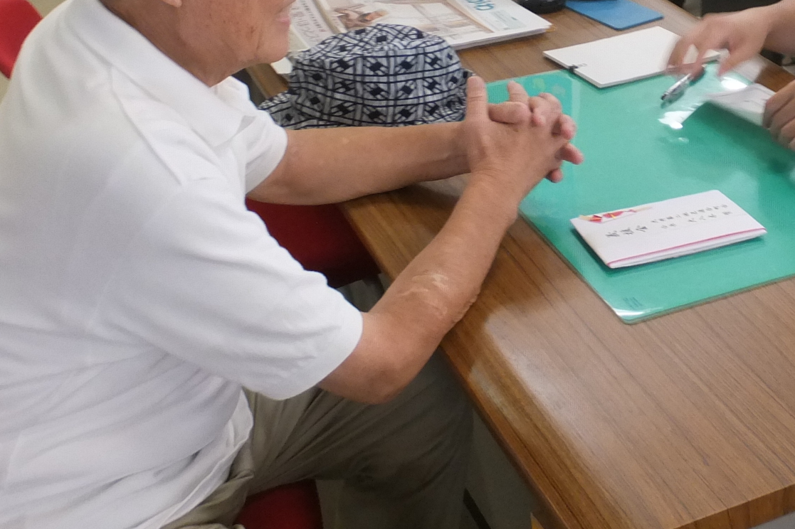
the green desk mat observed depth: 1.52 meters
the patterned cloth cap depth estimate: 1.61 meters
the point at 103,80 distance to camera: 1.20 meters
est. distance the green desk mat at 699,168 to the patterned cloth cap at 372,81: 0.36 meters
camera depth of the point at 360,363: 1.23 meters
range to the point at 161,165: 1.17 meters
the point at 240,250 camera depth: 1.19 meters
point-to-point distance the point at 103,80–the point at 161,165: 0.09 meters
